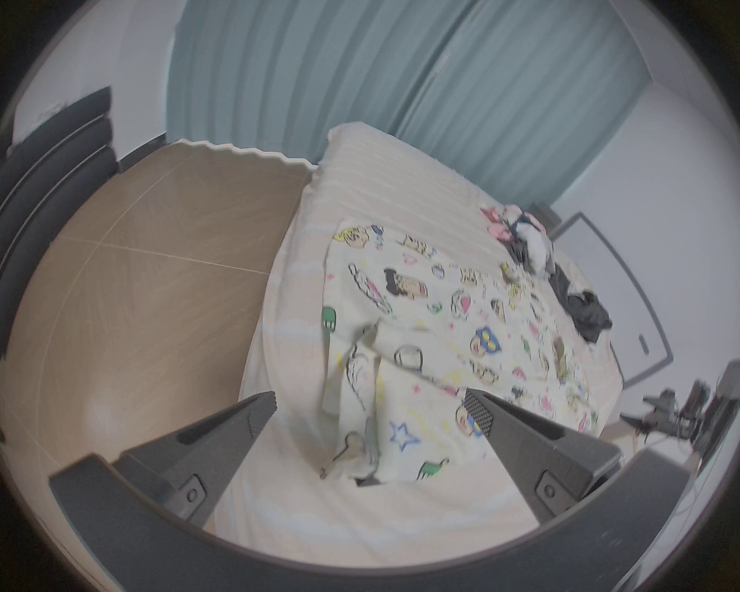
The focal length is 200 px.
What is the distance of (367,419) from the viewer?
0.427ft

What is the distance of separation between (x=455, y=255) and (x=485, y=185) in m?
1.551

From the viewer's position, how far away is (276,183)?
974mm

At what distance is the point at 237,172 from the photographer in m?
0.904

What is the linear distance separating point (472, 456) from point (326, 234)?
29.6 cm

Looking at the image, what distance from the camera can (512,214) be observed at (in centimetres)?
62.5

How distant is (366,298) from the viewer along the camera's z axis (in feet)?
0.649

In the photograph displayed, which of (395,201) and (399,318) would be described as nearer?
(399,318)

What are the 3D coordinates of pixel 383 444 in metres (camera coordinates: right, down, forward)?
(0.010, 0.103, 0.119)

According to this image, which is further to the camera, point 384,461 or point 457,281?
point 457,281

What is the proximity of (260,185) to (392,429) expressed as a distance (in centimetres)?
121.1

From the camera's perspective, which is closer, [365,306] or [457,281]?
[365,306]

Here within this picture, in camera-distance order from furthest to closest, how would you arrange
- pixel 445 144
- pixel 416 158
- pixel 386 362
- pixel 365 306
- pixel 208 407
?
1. pixel 445 144
2. pixel 416 158
3. pixel 208 407
4. pixel 365 306
5. pixel 386 362

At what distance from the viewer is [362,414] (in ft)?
0.434

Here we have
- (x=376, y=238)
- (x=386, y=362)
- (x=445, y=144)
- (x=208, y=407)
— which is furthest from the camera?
(x=445, y=144)

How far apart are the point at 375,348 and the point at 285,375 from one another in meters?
0.078

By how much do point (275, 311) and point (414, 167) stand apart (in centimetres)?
71.8

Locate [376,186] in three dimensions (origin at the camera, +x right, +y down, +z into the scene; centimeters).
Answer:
(1.6, -24.2, 40.5)

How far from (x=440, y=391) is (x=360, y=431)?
8.8 centimetres

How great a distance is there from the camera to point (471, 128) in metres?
1.017

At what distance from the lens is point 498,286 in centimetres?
34.6

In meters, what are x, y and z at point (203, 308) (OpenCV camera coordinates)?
(-0.500, 0.036, 0.493)

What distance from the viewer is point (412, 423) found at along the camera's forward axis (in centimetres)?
14.0
